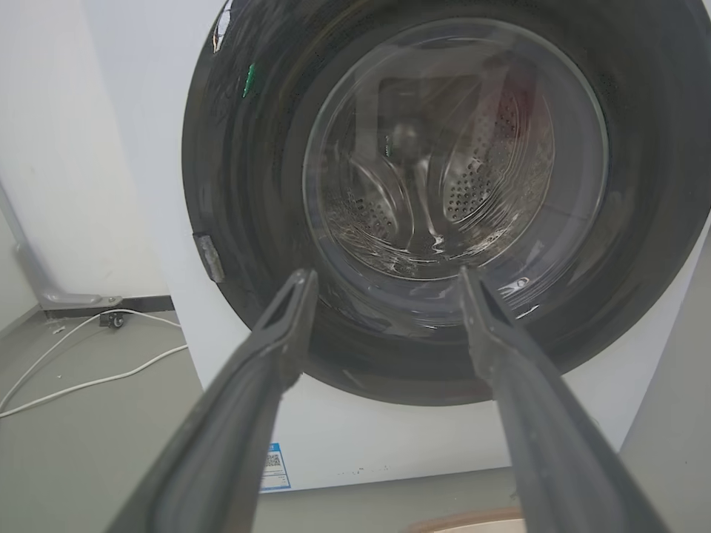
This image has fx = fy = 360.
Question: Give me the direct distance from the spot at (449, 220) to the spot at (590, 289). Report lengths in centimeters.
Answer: 17.6

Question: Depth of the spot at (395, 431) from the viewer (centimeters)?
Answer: 52.1

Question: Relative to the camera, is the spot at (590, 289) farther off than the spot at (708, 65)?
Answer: yes

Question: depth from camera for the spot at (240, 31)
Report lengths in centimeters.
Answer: 27.3

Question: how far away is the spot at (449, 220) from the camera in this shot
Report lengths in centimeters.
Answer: 44.1

